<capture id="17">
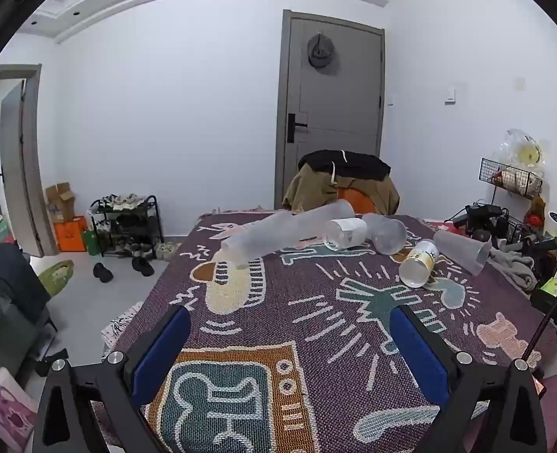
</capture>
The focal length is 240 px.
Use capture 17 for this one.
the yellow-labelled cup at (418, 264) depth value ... 375 millimeters
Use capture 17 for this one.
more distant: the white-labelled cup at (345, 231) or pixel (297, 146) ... pixel (297, 146)
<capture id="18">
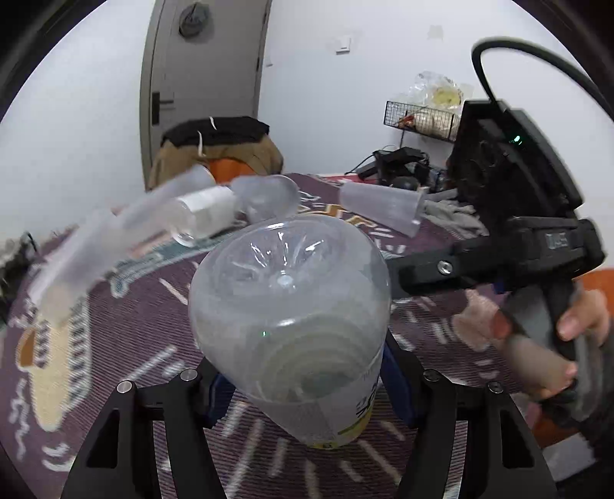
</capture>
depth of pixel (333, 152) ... 1106 millimeters
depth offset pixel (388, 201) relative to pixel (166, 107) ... -678 millimeters
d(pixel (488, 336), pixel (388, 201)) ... 260 millimeters
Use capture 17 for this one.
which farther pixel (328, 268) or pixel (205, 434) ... pixel (328, 268)
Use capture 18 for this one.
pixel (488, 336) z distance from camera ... 214 millimeters
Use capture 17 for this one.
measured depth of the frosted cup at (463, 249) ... 431 millimeters
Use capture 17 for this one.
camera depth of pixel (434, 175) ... 1176 millimeters
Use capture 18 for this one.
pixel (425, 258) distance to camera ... 90 millimeters
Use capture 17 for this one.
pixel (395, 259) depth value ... 492 millimeters
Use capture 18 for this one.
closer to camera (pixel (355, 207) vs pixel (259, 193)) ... pixel (259, 193)
